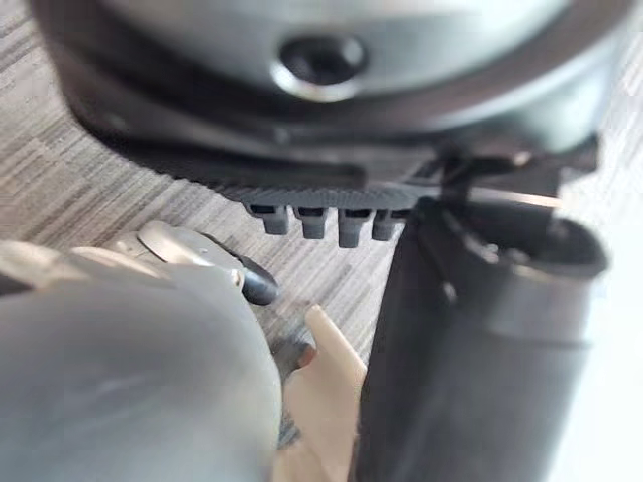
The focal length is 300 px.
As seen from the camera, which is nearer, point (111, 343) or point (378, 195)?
point (378, 195)

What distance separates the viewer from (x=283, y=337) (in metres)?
0.600

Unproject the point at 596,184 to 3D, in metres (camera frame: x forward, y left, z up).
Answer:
(0.905, -0.793, 0.224)

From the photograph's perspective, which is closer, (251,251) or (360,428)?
(360,428)

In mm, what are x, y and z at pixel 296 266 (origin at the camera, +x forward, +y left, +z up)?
(620, 79, -18)

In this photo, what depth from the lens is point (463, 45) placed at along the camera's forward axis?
0.042 meters

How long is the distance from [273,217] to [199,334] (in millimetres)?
63

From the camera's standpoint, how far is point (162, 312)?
13.0 centimetres

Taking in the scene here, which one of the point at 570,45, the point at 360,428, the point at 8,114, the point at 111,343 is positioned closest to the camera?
the point at 570,45

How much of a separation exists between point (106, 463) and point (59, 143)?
0.633m

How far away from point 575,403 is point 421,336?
0.025m

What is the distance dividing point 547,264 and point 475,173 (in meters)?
0.019

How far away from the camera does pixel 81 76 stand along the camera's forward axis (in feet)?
0.151

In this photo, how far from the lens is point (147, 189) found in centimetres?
53.7

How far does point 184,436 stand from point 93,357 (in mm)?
37

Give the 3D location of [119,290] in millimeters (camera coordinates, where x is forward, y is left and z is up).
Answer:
(125, 90, -14)

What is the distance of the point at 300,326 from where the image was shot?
61.1cm

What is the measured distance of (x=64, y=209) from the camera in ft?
1.645

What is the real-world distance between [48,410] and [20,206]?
61.5 cm

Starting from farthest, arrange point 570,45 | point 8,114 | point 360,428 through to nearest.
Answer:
point 8,114 → point 360,428 → point 570,45

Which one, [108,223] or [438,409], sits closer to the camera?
[438,409]

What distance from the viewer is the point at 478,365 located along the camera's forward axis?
0.047 meters

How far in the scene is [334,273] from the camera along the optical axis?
65.0 cm
